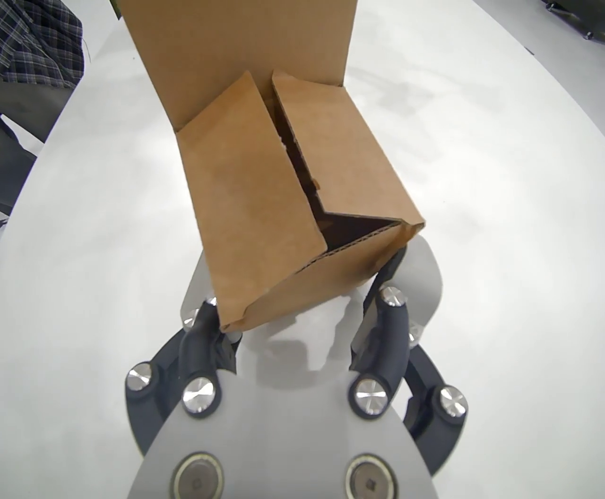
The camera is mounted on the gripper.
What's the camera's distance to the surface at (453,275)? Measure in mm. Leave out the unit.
147

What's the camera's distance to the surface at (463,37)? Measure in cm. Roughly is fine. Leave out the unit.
27

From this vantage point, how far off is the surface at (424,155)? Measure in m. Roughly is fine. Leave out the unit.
0.19

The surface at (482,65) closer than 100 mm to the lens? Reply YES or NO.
NO

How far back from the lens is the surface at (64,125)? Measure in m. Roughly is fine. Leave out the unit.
0.23

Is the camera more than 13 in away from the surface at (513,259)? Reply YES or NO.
NO

